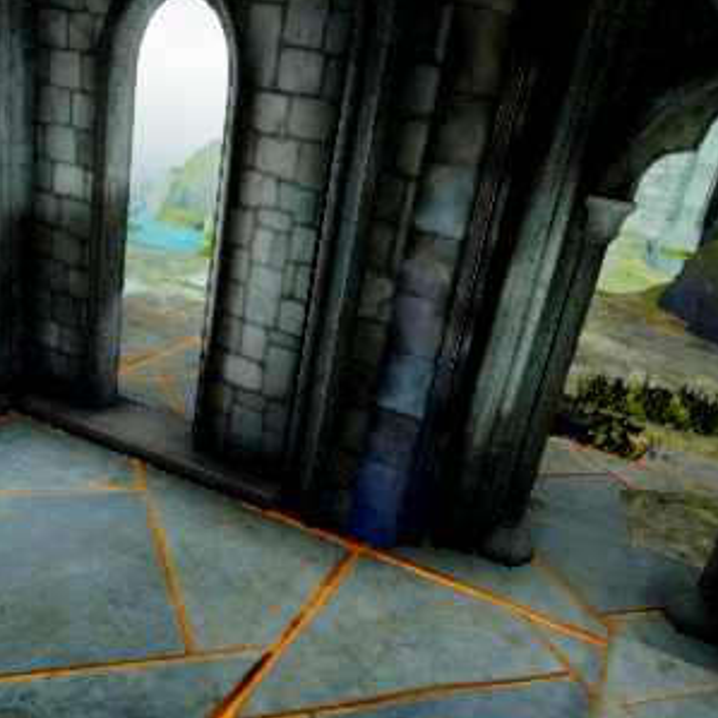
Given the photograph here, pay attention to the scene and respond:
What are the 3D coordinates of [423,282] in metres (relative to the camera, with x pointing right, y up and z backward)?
(0.33, 0.40, -4.16)

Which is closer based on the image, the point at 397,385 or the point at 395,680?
the point at 395,680

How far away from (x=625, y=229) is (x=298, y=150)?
75.8ft

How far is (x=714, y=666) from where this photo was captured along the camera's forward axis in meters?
4.19

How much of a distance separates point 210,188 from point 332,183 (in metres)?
49.2

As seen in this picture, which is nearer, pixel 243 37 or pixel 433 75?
pixel 433 75

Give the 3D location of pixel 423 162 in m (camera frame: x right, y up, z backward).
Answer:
(0.31, 0.99, -4.01)

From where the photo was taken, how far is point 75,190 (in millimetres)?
4950

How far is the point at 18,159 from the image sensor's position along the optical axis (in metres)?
4.96

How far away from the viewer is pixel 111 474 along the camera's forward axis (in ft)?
15.9

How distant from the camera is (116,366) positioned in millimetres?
5345

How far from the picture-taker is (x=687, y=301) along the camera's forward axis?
47.1 ft

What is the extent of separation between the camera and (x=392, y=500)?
4.55m

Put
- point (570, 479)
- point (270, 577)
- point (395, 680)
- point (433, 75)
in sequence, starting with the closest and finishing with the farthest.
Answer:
point (395, 680)
point (433, 75)
point (270, 577)
point (570, 479)

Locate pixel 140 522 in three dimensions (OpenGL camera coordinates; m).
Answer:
(-1.31, -0.97, -4.41)

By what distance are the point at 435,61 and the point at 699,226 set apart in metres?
19.2

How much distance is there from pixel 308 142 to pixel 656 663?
11.0ft

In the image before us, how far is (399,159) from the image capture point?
400cm

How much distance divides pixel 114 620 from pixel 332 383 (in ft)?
5.70

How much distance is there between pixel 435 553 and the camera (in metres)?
4.71

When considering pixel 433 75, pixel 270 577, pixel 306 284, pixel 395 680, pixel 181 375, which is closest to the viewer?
pixel 395 680

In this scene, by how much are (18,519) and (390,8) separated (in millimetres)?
3352

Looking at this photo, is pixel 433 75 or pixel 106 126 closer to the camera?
pixel 433 75
